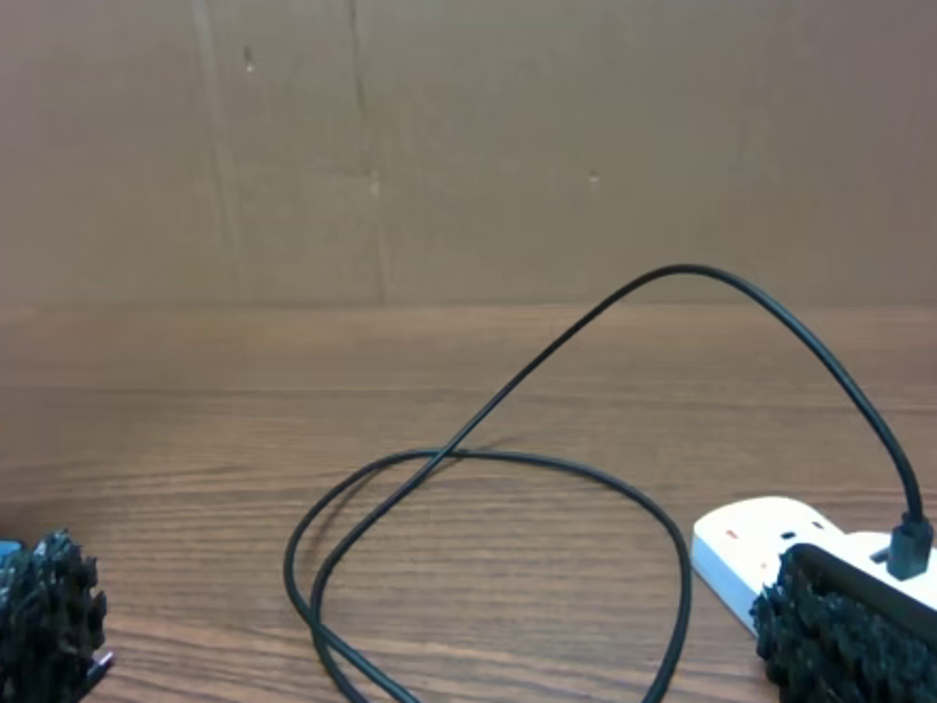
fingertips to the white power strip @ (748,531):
26.5 centimeters
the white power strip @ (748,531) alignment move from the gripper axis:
13.9 centimeters to the right, 14.4 centimeters down
